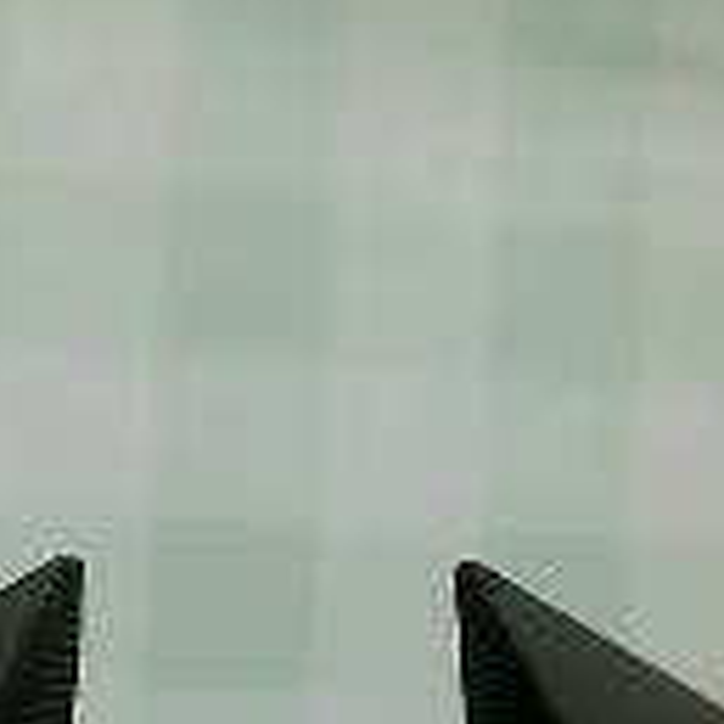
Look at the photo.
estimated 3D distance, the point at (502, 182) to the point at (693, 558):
104 mm
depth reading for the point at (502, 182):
330 mm
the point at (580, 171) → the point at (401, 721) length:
140 mm
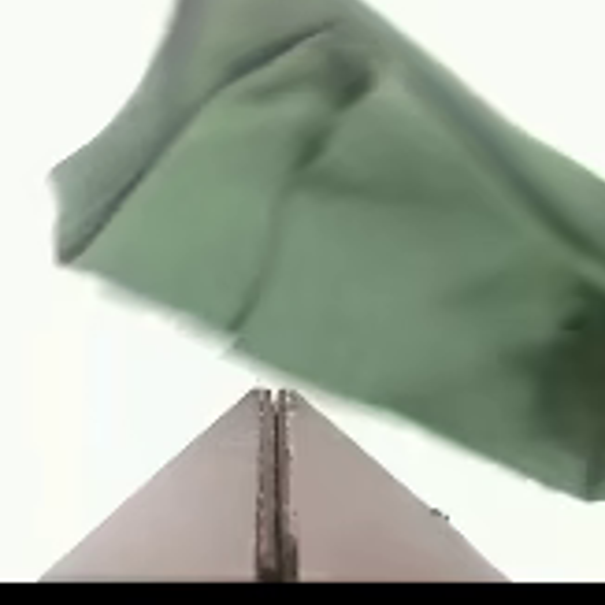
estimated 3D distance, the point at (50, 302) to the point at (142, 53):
108 mm
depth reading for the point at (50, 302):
350 mm
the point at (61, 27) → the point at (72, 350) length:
127 mm
